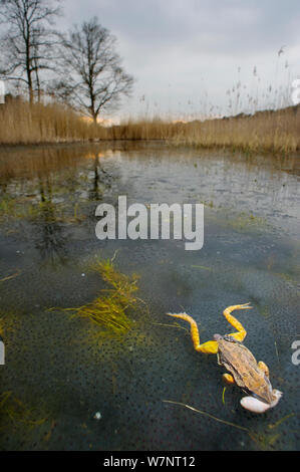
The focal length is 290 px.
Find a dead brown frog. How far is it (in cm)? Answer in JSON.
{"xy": [239, 363], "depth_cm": 25.8}
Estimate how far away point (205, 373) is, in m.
0.265
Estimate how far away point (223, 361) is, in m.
0.266
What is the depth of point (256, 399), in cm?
23.8
